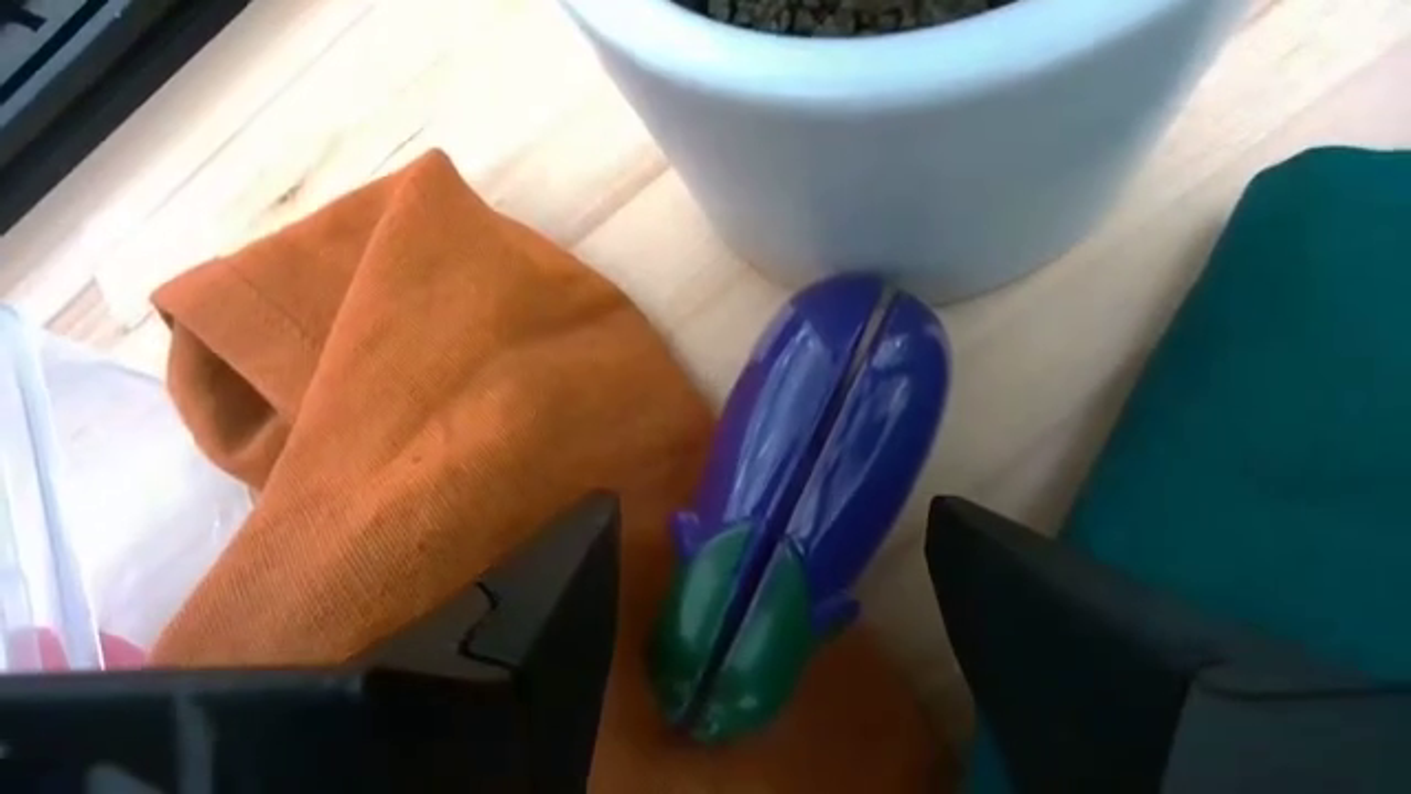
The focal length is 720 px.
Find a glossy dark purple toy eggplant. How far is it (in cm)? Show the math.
Position in the image: (834, 404)
Edges: (691, 732), (889, 287)
Span in pixels = sqrt((889 - 691)**2 + (732 - 287)**2) = 487 px
Physical span ~ 7.3 cm
Depth = focal length * physical span / span in pixels = 720 * 7.3 / 487 = 10.8 cm
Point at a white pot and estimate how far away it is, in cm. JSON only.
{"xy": [918, 155], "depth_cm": 8.5}
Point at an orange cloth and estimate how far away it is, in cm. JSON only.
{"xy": [424, 378], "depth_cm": 11.7}
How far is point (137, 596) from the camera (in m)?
0.184
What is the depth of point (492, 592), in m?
0.072
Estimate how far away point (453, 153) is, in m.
0.176
